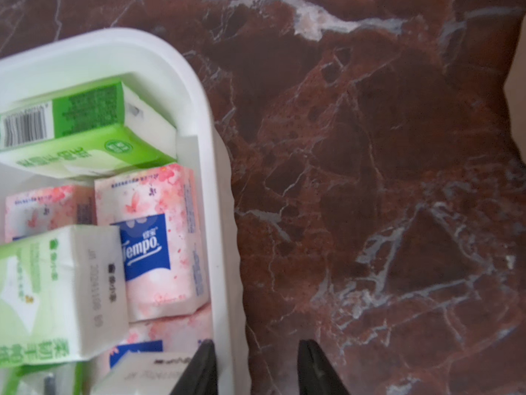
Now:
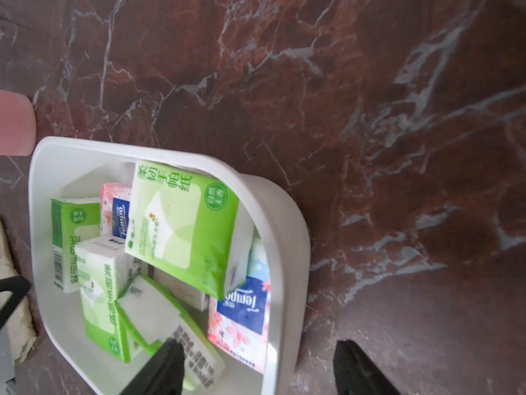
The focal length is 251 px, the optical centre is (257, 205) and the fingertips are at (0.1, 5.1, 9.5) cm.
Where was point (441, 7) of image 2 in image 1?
[387, 209]
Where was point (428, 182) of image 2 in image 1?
[392, 355]
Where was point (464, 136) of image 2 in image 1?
[416, 316]
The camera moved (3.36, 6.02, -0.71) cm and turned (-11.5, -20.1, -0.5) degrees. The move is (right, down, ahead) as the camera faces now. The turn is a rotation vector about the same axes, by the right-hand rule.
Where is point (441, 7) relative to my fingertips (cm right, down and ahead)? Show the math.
Match in image 1: (387, 209)
Lens distortion: small, but non-square pixels can throw off triangulation
Estimated depth ≈ 11.1 cm
Right of the camera ≈ 8.2 cm
Down from the camera ≈ -8.2 cm
From the fingertips = (right, down, depth) - fingertips = (8.2, -8.2, 11.1) - (0.1, 5.1, 9.5) = (8.1, -13.3, 1.6) cm
Would the fingertips close on that exact spot? no
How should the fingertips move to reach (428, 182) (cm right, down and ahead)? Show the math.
Match in image 1: (392, 355)
Lens distortion: small
Corrected for the turn = (392, 355) rotated by (11.5, 20.1, 0.5) degrees = (511, 327)
Shift in y = 327 - 182 = 145 px
Pixels from centre = 327 - 205 = 122 px
Depth = (focal length · move down - pixels from centre · move ahead) / shift = (251 · 6.02 - 122 · (-0.71)) / 145 = (1511.02 - (-86.62)) / 145 = 1597.64 / 145 = 11.0 cm
Right of the camera = (x - centre x) · depth / focal length = (428 - 257) · 11.0 / 251 = 7.5 cm
Down from the camera = (y - centre y) · depth / focal length = (182 - 205) · 11.0 / 251 = -1.0 cm
From the fingertips = (right, down, depth) - fingertips = (7.5, -1.0, 11.0) - (0.1, 5.1, 9.5) = (7.4, -6.1, 1.5) cm
Would the fingertips close on that exact spot? no
